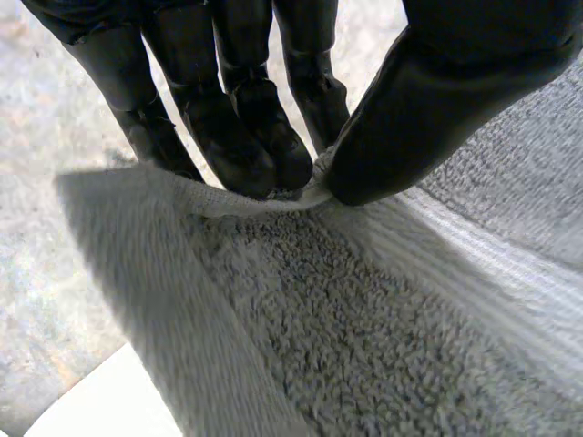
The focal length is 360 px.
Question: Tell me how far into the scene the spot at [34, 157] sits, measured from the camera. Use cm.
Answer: 45.8 centimeters.

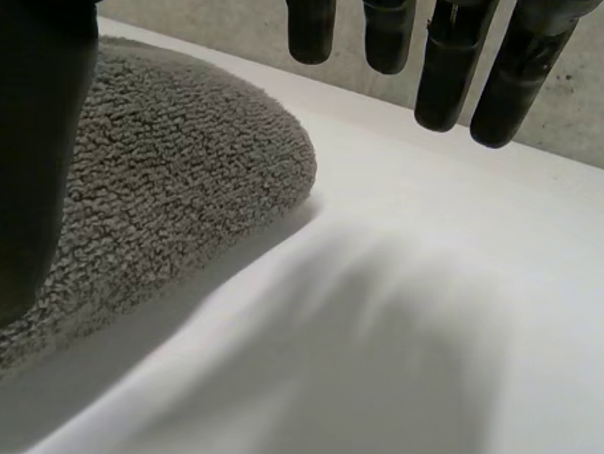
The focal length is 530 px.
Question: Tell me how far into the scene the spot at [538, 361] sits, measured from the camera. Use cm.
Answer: 25.9 centimeters.

